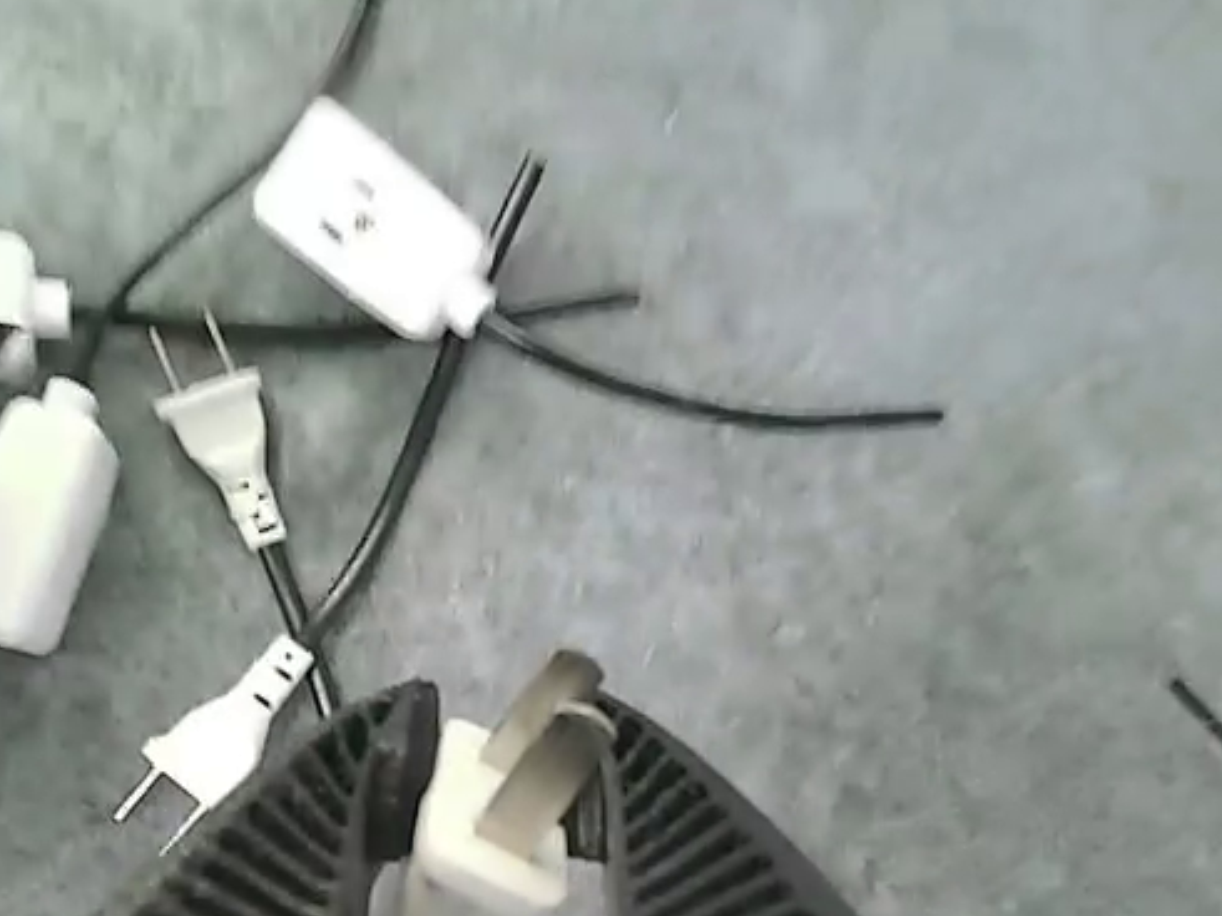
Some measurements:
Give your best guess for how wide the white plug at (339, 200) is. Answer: Approx. 31 millimetres
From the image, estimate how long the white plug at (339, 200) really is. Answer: Approx. 58 millimetres
